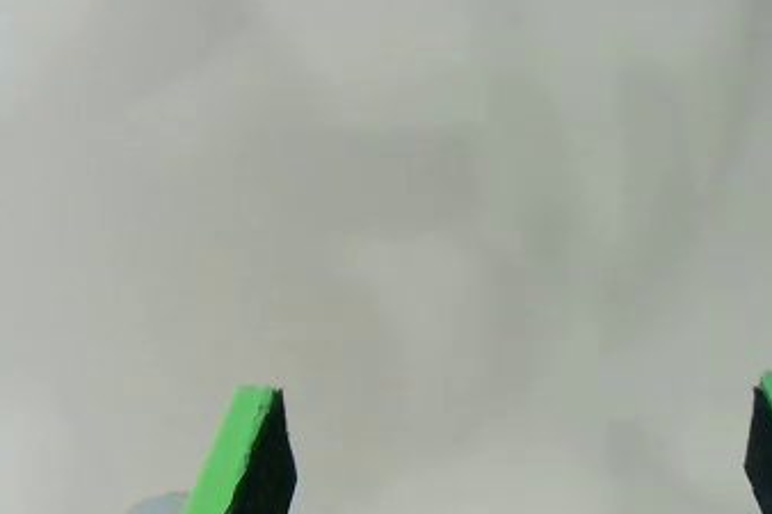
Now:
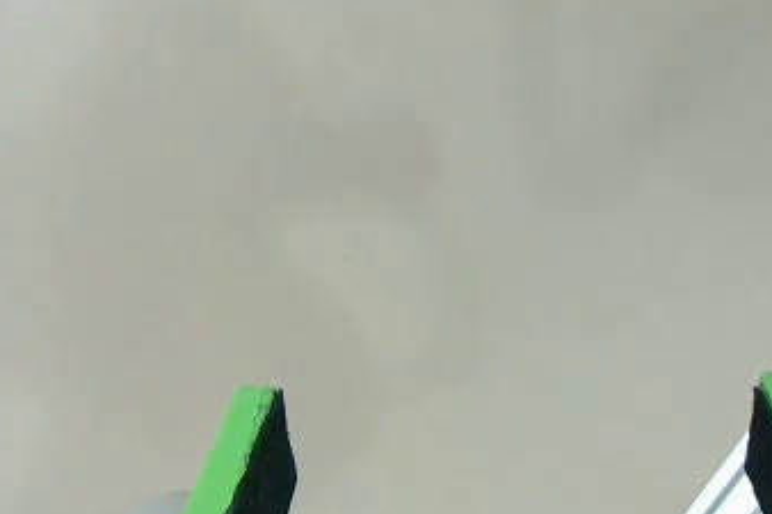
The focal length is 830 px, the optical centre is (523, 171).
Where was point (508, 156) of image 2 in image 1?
[704, 392]
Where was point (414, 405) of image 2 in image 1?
out of view
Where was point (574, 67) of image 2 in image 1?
out of view
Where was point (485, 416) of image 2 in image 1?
out of view
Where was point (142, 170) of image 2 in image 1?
hidden
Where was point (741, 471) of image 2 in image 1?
out of view
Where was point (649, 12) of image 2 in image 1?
out of view
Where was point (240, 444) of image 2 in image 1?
on the gripper
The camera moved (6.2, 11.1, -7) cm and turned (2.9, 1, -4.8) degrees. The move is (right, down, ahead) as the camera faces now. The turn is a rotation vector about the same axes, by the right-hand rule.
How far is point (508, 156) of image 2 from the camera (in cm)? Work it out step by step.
Same point in image 1: (704, 392)
Lens distortion: too large to triangulate
Estimated depth ~ 36.8 cm
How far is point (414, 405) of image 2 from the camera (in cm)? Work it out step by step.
Same point in image 1: out of view, so can't triangulate
Estimated depth ~ 35.7 cm
